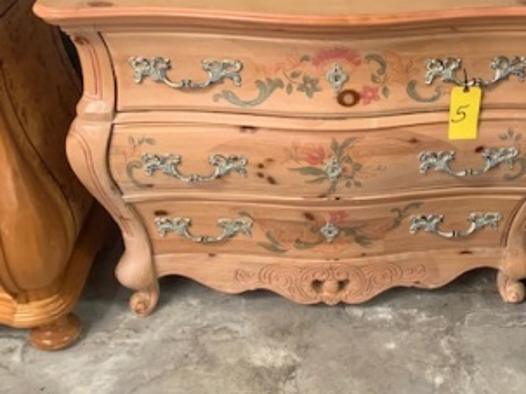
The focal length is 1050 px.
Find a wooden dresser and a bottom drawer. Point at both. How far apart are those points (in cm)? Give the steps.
Wooden dresser: at (323, 108), depth ≈ 191.2 cm
Bottom drawer: at (330, 228), depth ≈ 206.3 cm
Difference in the image plane ≈ 22.8 cm
Depth difference = 206.3 − 191.2 = 15.1 cm
Straight-line distance = √(difference in the image plane² + depth difference²) = √(22.8² + 15.1²) = 27.3 cm
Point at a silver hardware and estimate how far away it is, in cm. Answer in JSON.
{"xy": [165, 65], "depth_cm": 188.6}
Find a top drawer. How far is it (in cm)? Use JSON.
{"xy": [323, 70], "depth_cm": 188.1}
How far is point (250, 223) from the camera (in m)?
2.07
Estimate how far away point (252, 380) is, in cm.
205.7
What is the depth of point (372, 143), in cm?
194.2
